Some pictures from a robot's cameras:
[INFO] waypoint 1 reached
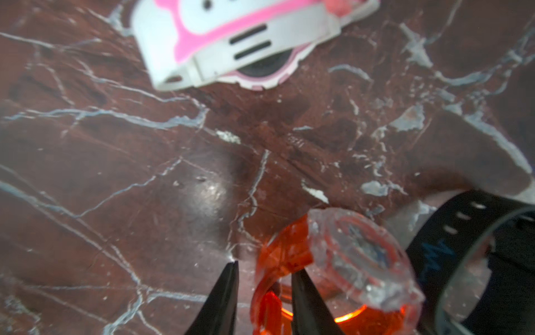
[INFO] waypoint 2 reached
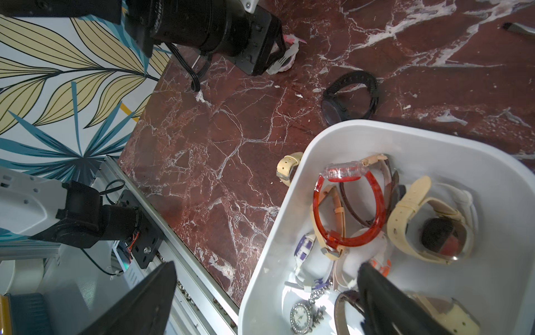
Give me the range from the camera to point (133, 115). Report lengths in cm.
Roughly 61.2 centimetres.
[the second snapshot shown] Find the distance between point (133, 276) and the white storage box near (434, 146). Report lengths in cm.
Roughly 50.2 centimetres.
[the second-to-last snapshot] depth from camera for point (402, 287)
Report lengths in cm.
Roughly 6.1 centimetres.
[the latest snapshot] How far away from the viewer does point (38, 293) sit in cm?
Roughly 52.7 centimetres.
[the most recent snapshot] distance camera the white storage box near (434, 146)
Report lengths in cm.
Roughly 15.5 centimetres.
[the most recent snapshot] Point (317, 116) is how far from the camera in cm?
Roughly 27.6 centimetres.
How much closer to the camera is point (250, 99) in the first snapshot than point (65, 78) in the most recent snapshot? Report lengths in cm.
39.1 centimetres.
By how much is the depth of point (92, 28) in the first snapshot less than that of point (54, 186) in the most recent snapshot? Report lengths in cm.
20.9 centimetres.
